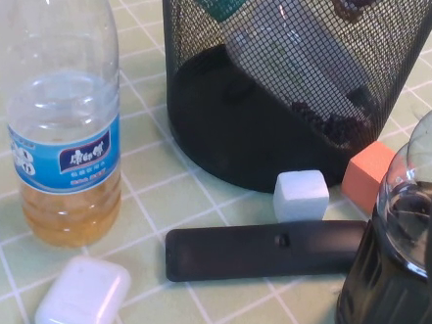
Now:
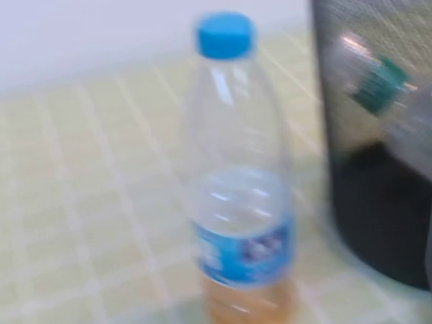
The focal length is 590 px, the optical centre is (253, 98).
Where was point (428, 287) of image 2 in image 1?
[254, 187]
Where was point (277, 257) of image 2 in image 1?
[102, 164]
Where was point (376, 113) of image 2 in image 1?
[219, 18]
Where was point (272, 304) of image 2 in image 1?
[97, 209]
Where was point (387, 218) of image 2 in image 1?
[221, 124]
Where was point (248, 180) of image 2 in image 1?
[72, 86]
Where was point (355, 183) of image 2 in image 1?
[192, 87]
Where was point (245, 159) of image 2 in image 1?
[69, 63]
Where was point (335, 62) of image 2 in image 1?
out of view
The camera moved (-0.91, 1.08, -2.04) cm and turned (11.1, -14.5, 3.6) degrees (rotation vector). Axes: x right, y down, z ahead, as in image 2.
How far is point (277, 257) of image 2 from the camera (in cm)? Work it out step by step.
Same point in image 1: (102, 164)
Lens distortion: small
Corrected for the turn = (102, 164) rotated by (-11.1, 14.5, -3.6) degrees = (260, 285)
Disparity in y = 285 - 257 = 28 px
Pixels from centre = 285 - 98 = 187 px
Depth = (focal length × move down - pixels from centre × move ahead) / disparity = (590 × 1.08 - 187 × (-2.04)) / 28 = (637.2 - (-381.48)) / 28 = 1018.68 / 28 = 36.4 cm
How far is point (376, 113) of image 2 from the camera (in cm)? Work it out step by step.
Same point in image 1: (219, 18)
Lens distortion: small
Corrected for the turn = (219, 18) rotated by (-11.1, 14.5, -3.6) degrees = (369, 131)
Disparity in y = 131 - 113 = 18 px
Pixels from centre = 131 - 98 = 33 px
Depth = (focal length × move down - pixels from centre × move ahead) / disparity = (590 × 1.08 - 33 × (-2.04)) / 18 = (637.2 - (-67.32)) / 18 = 704.52 / 18 = 39.1 cm
